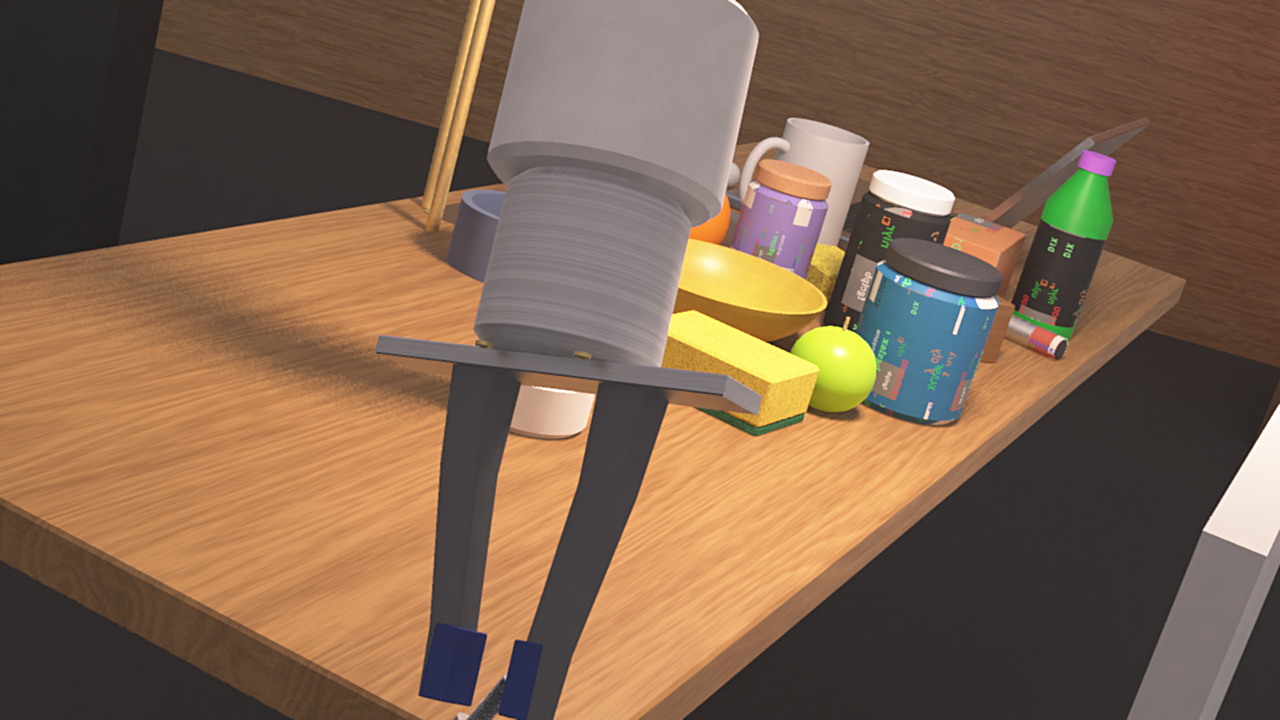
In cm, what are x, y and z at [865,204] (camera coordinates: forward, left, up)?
(137.8, -17.2, 11.9)

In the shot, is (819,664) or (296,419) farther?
(819,664)

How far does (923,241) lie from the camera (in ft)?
4.229

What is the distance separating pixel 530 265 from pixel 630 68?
0.205 ft

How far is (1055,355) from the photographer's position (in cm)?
152.0

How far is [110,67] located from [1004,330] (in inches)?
59.45

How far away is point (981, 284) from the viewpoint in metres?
1.227

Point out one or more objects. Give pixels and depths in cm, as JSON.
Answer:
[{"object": "sponge", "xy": [746, 365], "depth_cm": 113.9}, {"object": "jar", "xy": [783, 215], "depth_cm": 142.0}]

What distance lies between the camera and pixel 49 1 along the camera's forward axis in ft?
8.248

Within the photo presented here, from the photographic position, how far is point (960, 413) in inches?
50.18

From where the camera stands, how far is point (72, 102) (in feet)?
8.290

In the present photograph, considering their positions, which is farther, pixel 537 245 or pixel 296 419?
pixel 296 419

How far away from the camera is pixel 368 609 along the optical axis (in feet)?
2.581

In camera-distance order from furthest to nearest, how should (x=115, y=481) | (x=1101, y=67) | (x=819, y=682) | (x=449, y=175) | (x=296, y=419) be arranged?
1. (x=1101, y=67)
2. (x=819, y=682)
3. (x=449, y=175)
4. (x=296, y=419)
5. (x=115, y=481)

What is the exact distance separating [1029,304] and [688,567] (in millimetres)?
751

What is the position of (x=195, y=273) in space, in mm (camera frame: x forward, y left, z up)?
(1143, 282, 55)

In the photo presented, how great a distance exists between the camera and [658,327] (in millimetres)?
520

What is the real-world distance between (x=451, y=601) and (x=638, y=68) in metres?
0.161
